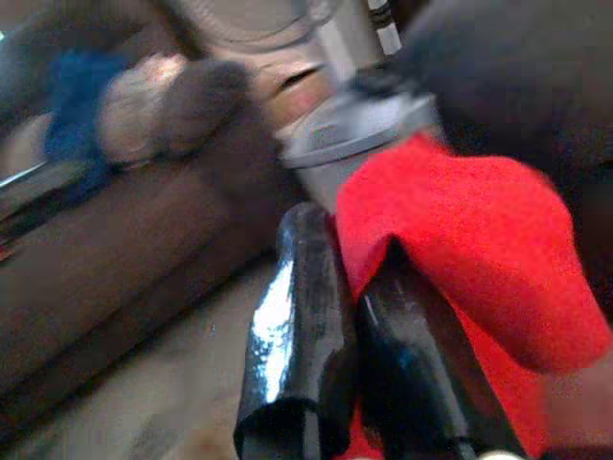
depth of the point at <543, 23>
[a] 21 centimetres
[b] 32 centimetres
b
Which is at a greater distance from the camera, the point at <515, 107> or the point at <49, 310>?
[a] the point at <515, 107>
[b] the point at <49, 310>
b
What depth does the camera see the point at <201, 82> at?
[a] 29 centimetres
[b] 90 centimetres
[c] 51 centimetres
b
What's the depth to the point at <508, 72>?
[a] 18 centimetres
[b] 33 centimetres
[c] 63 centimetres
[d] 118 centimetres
b
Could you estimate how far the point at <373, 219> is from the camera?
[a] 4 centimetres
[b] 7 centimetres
b
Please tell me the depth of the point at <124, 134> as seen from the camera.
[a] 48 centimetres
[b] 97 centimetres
b
